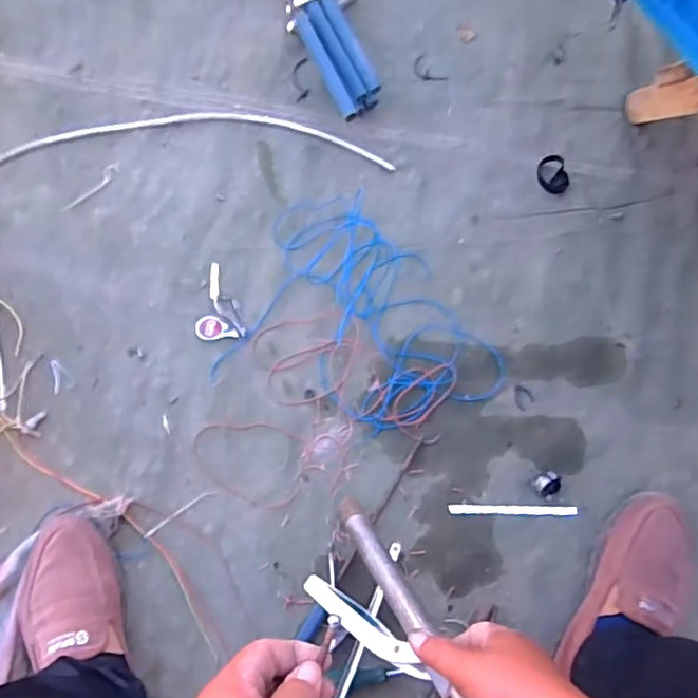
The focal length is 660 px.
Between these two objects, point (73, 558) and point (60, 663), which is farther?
point (73, 558)

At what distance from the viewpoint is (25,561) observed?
640mm

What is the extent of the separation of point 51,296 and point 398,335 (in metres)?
0.376

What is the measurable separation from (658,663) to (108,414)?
58.5 centimetres

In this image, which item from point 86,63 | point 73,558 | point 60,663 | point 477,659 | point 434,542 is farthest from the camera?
point 86,63

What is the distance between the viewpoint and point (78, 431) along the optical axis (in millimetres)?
685

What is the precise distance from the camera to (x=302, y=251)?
2.448 feet

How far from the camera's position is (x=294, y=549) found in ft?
2.240

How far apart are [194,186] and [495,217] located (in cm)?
33.5

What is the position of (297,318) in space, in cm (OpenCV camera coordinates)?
(-5.7, -3.0, 72.4)

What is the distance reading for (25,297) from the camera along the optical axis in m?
0.704

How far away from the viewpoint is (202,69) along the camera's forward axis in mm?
771

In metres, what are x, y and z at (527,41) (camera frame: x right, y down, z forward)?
(0.199, -0.340, 0.804)

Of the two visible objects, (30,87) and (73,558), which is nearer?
(73,558)

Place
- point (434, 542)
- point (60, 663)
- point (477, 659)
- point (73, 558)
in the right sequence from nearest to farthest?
point (477, 659) → point (60, 663) → point (73, 558) → point (434, 542)

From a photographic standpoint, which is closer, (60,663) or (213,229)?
(60,663)

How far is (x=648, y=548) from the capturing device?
2.182 ft

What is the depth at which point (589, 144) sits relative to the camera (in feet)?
2.575

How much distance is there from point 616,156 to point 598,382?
0.842 feet

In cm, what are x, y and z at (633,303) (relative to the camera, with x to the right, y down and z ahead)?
(31.1, -4.6, 75.3)

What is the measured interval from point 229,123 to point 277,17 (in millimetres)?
131

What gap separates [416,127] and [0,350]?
51.6 centimetres

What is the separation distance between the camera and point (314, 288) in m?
0.728
